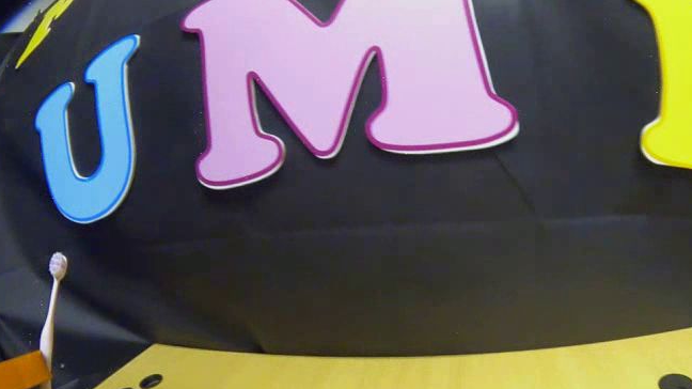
Work out how far the spot at 474,295 is from the camera's viewpoint. (Unit: inches) Format: JSON -> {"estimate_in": 14.8}
So how far away from us is the spot at 618,193 in this picture? (Unit: inches) Format: JSON -> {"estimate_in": 11.5}
What's the distance to the spot at 554,95 from the camera position? (Unit: inches) Format: JSON -> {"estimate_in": 11.4}
How far is the spot at 359,154 from where the picture was taken? (Unit: inches) Format: JSON -> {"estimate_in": 14.0}
